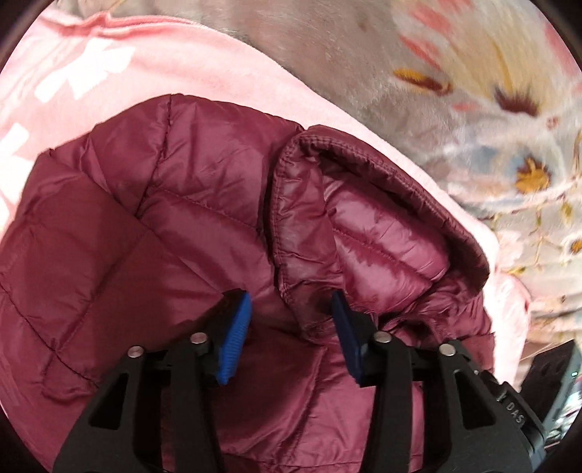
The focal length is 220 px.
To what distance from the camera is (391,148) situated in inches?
7.81

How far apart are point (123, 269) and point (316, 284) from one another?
4.32 inches

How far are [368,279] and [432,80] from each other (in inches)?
7.18

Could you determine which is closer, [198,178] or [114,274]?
[114,274]

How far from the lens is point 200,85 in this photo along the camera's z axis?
14.5 centimetres

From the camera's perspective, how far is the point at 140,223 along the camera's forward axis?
101mm

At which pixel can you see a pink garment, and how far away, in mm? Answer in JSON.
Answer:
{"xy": [153, 73], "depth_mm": 128}

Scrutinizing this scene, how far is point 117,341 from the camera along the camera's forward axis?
7.2 centimetres

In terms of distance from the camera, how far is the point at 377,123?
0.213m

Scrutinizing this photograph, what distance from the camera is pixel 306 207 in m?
0.127

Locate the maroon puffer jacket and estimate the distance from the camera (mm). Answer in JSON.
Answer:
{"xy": [153, 226], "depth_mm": 103}

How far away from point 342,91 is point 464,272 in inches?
8.85

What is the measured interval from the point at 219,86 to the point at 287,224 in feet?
0.448

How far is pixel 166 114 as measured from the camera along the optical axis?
0.105 meters

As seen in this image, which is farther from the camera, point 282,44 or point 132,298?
point 282,44

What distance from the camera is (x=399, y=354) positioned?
0.207 ft

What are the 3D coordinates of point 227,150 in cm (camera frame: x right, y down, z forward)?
(-3.6, -4.9, 11.8)

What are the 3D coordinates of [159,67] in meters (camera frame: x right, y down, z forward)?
(-0.119, -0.152, 0.130)

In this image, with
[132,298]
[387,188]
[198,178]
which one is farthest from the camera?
[387,188]
